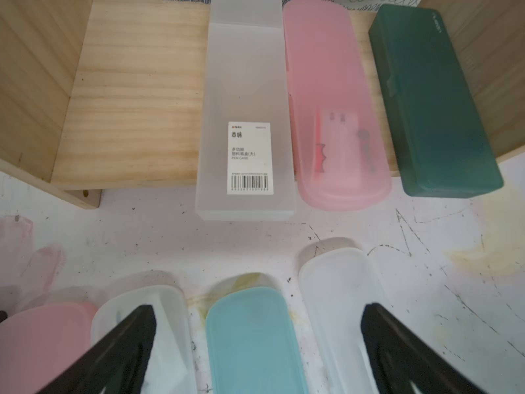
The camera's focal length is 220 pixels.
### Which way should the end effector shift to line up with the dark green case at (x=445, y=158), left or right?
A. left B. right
B. right

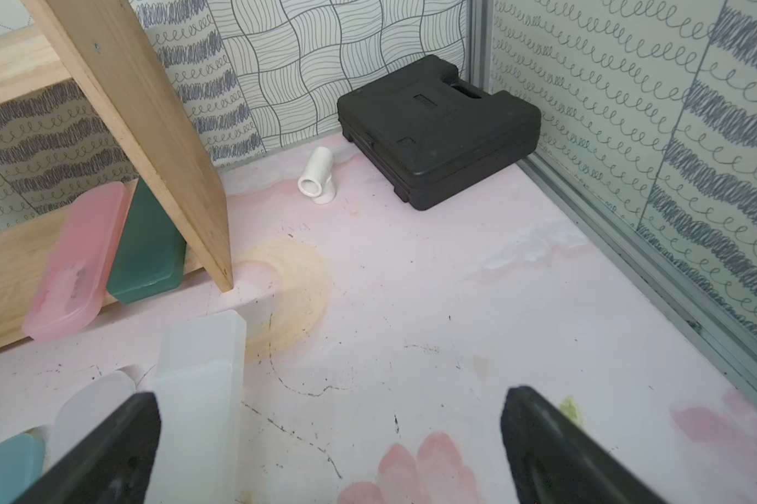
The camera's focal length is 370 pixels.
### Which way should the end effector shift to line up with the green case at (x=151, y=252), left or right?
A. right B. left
B. left

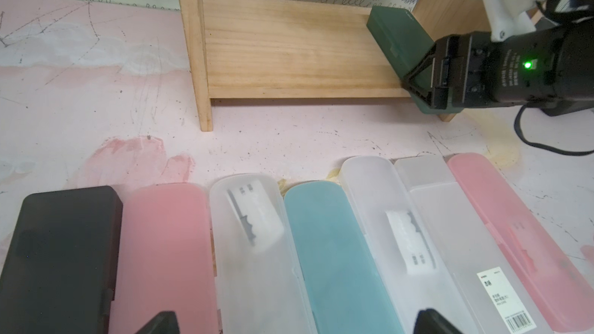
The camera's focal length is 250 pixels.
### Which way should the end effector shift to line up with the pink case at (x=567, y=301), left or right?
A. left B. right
B. right

